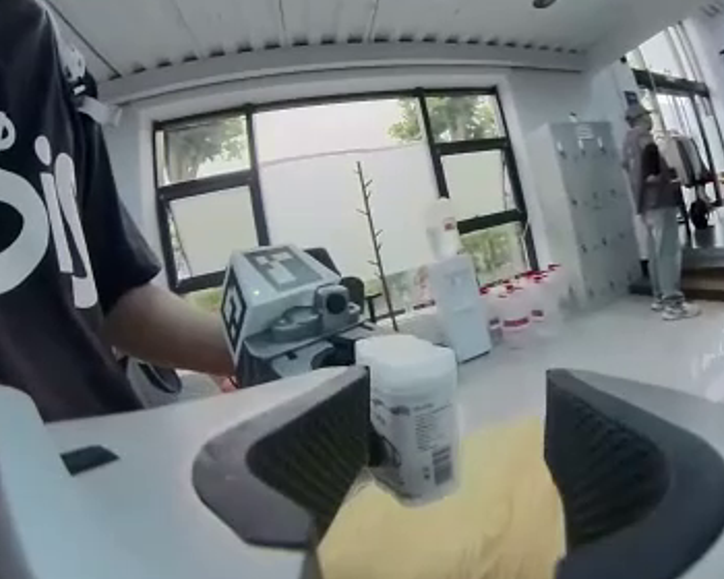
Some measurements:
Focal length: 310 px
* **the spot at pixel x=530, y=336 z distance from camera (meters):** 2.4
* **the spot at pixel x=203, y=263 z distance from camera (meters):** 2.9
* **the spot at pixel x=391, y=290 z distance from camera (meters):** 3.0
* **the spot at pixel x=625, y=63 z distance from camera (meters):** 2.6
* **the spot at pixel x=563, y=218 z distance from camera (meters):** 2.4
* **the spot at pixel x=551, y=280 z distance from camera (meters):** 2.4
